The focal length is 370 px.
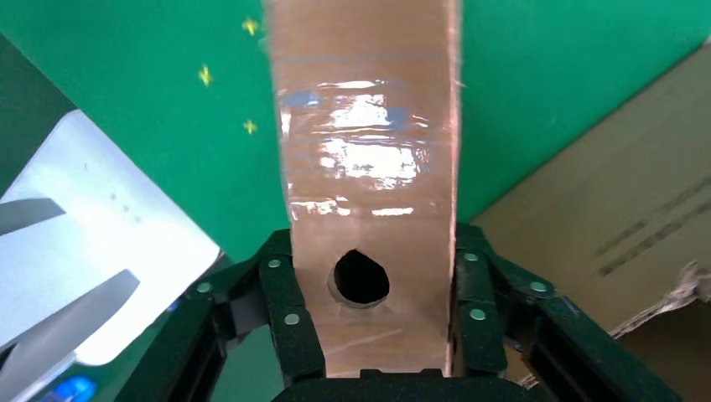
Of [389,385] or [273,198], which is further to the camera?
[273,198]

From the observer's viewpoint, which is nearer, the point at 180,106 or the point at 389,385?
the point at 389,385

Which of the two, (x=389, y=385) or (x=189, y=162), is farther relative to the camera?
(x=189, y=162)

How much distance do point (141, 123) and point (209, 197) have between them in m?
0.10

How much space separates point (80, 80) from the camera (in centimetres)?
36.0

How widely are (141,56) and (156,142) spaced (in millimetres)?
82

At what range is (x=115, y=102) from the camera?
364 millimetres

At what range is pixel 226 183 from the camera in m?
0.37

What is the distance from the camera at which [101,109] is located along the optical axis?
0.37 metres

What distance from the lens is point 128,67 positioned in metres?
0.35

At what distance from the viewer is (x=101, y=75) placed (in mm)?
357

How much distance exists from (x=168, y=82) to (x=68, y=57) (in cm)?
10.5

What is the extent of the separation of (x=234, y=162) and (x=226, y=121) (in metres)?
0.04

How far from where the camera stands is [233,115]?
34.7 centimetres

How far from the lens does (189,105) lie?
0.35m

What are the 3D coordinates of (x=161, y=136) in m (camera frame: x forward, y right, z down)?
(0.368, -0.199, -0.069)

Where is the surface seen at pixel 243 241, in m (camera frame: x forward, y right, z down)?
(0.385, -0.121, 0.039)

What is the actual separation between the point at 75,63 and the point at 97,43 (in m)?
0.03

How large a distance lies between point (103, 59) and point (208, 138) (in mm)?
125

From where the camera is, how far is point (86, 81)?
0.36 metres

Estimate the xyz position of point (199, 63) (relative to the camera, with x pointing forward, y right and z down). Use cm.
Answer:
(33.7, -14.7, -13.2)
